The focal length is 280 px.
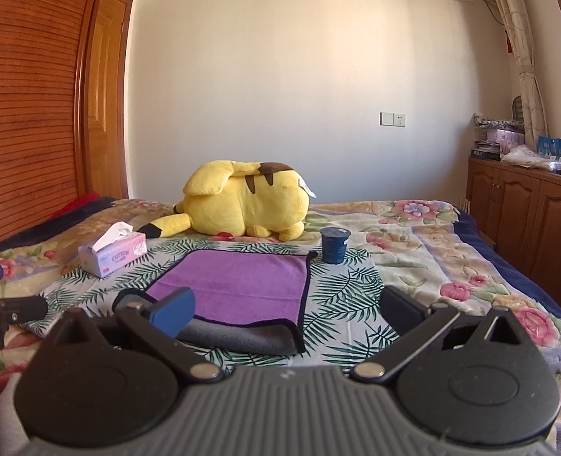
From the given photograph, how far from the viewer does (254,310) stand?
42.7cm

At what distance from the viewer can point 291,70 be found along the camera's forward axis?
1.59 meters

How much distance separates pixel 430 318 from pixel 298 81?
1805mm

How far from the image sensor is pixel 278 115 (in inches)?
66.67

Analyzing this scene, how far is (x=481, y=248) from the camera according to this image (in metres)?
0.68

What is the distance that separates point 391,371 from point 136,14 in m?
2.58

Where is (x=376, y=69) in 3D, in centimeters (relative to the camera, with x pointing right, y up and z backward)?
(60.5, 100.8, -150.7)

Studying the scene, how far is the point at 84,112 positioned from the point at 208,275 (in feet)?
3.00

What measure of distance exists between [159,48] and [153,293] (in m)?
1.97

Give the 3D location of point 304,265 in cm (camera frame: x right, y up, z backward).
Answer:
(5.0, -7.8, -58.7)

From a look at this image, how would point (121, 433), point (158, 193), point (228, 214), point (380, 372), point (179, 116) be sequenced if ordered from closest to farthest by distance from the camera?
point (121, 433)
point (380, 372)
point (228, 214)
point (179, 116)
point (158, 193)

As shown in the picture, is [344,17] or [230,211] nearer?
[230,211]

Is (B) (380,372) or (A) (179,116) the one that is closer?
(B) (380,372)

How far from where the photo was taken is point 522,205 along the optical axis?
3.298 ft

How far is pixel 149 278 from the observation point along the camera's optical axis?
516 mm

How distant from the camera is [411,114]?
5.123ft

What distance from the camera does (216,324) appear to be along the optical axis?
378 millimetres

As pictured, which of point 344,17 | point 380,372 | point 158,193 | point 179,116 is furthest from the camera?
point 158,193

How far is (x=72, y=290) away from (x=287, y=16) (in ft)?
6.19

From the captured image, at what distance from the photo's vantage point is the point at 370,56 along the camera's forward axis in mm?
1483

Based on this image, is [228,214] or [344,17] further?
[344,17]

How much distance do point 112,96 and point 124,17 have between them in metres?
0.70

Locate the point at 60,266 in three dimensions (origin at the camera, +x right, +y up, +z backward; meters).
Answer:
(-0.566, -0.101, -0.551)
